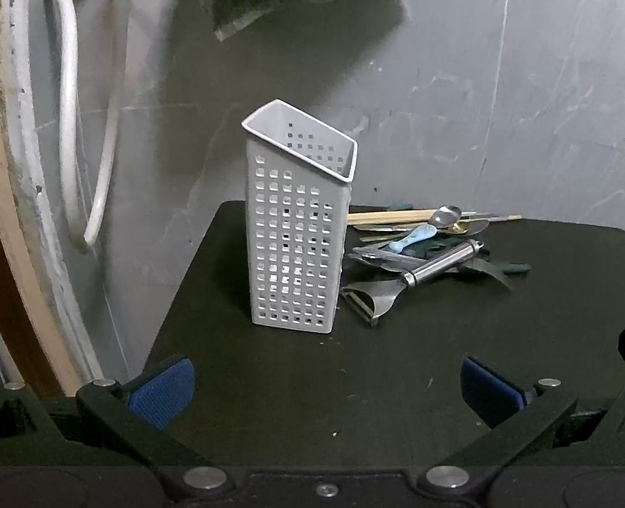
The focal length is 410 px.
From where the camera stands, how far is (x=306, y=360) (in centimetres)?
31.5

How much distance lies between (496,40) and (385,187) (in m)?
0.260

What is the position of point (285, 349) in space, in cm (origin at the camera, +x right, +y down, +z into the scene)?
(-2.2, 7.5, 32.4)

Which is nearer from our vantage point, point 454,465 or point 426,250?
point 454,465

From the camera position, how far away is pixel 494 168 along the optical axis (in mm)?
547

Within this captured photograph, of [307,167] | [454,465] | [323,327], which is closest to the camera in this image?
[454,465]

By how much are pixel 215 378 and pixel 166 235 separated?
0.364 metres

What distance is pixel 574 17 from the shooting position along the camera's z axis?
1.405ft

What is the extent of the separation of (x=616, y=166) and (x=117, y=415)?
72.6cm

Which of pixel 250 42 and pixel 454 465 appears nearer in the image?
pixel 454 465

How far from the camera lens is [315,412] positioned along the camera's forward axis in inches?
10.65

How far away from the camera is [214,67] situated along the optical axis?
47.8 centimetres

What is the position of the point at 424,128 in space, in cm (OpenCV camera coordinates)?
(14.8, -16.7, 52.1)

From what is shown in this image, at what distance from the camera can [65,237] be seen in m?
0.539

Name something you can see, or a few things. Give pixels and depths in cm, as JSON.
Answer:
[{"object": "dark table", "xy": [570, 297], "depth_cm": 39.7}]

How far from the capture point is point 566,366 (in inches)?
11.82

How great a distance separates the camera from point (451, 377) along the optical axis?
0.298 meters

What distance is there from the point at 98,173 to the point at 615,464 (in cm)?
58.5
